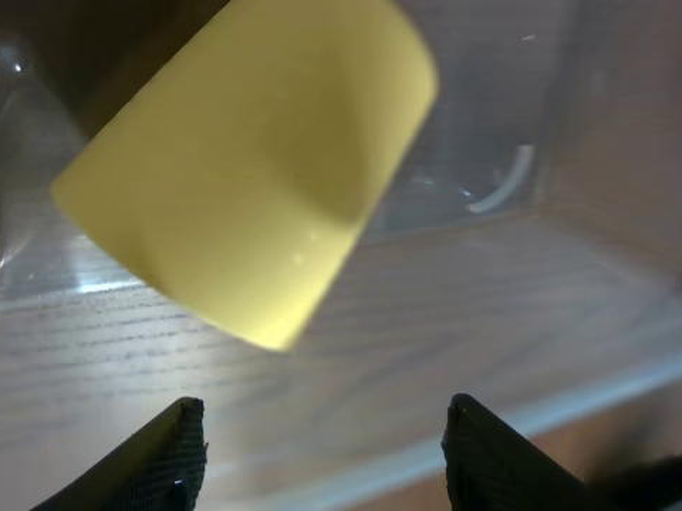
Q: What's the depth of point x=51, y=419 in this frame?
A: 17.2 cm.
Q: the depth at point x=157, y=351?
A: 17.9 cm.
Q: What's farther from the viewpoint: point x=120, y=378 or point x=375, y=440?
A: Point x=375, y=440.
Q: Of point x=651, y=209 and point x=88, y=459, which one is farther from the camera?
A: Point x=651, y=209.
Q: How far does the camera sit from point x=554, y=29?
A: 19.4 cm.
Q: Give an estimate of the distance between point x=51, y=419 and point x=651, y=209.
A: 31.8 cm.
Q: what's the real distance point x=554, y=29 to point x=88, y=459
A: 26.4 cm.
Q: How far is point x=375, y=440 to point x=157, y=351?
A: 13.7 cm.
